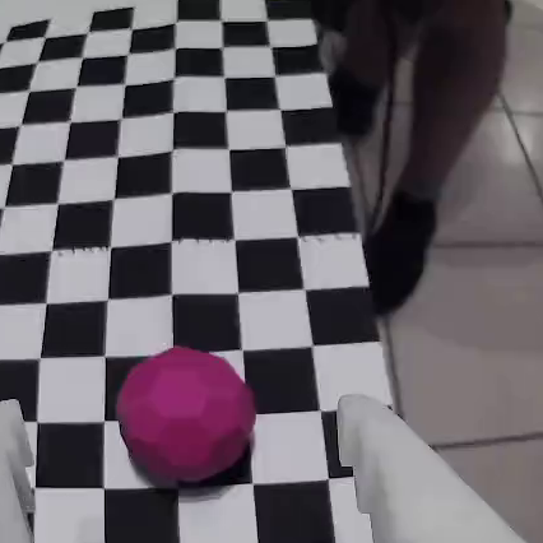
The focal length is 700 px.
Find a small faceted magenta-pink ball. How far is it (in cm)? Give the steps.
Pixel: (185, 409)
Edge pixels: (127, 442), (247, 386)
Size in pixels = √((247 − 127)² + (442 − 386)²) = 132 px
Physical size ≈ 3.2 cm
Distance from the camera = focal length × physical size ÷ size in pixels = 700 × 3.2 ÷ 132 = 17.0 cm
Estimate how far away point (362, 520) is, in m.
0.175
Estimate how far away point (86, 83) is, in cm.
26.0
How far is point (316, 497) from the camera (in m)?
0.178
